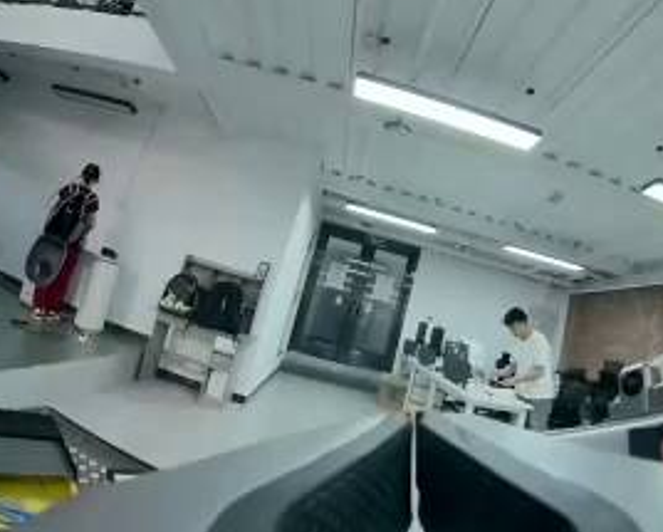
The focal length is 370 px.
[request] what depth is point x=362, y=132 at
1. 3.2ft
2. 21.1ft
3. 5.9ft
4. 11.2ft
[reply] 4. 11.2ft
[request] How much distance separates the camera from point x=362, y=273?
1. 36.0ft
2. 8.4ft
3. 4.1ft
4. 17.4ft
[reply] 4. 17.4ft
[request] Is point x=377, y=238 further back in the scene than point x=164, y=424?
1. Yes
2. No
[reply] 1. Yes
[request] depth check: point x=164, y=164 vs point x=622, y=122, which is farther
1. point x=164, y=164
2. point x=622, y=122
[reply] 1. point x=164, y=164
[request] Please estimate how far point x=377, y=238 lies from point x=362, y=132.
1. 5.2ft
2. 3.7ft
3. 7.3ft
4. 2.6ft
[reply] 3. 7.3ft
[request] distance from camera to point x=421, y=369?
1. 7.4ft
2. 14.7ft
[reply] 2. 14.7ft
